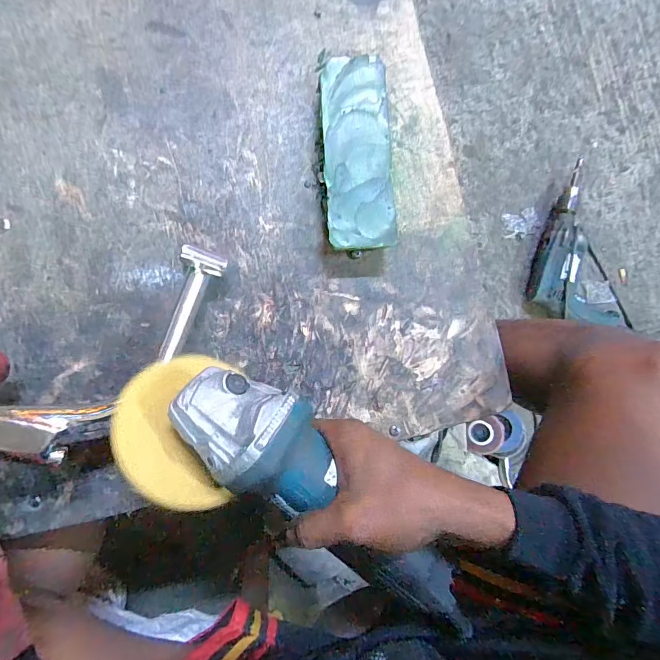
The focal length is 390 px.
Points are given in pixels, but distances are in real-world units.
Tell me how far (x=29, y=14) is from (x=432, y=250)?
1.493 feet

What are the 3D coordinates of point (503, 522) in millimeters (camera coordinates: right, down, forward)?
(109, 121, 243)

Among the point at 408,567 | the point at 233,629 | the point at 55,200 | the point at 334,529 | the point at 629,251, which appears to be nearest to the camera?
the point at 334,529

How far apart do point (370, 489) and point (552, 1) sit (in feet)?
3.94

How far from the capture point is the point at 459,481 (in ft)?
0.86

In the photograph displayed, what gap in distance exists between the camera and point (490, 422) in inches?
31.99

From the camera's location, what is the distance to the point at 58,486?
0.36 metres

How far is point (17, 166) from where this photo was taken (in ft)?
1.20

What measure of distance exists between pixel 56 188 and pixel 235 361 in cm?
23.6

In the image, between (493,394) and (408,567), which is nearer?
(408,567)

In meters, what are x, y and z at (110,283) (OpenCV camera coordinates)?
(-0.209, -0.044, 0.367)

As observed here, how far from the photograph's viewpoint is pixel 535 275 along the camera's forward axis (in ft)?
2.84

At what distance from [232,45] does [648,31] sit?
3.647 ft

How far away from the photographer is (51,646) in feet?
1.02

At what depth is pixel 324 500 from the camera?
0.875 ft

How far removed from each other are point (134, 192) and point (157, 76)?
117mm

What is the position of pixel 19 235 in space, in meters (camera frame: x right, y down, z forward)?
(-0.293, -0.089, 0.364)

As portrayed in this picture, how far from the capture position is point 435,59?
0.88 meters

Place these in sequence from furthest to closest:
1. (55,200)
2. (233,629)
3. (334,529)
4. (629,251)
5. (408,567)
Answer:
(629,251)
(233,629)
(55,200)
(408,567)
(334,529)

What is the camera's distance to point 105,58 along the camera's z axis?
1.231ft

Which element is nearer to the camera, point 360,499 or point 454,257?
point 360,499

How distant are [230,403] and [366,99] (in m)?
0.30

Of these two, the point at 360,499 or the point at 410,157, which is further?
the point at 410,157
